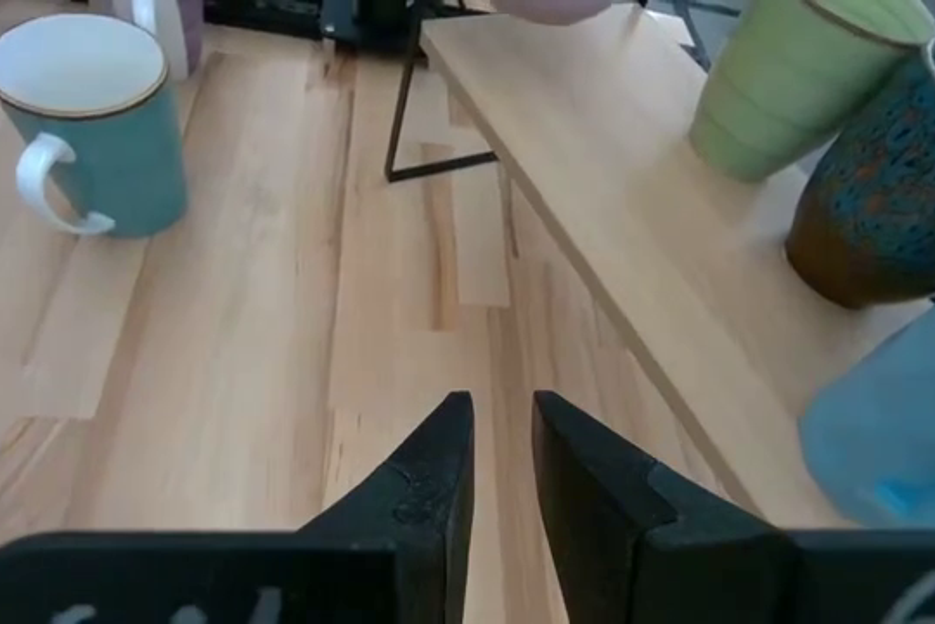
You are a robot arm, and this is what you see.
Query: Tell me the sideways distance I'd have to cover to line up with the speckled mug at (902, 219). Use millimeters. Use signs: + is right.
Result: 188
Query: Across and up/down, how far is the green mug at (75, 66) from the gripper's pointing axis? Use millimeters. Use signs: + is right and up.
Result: [-233, 77]
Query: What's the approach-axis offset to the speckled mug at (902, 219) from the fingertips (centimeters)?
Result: 15.0
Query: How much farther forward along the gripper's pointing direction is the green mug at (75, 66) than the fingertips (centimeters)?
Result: 25.9
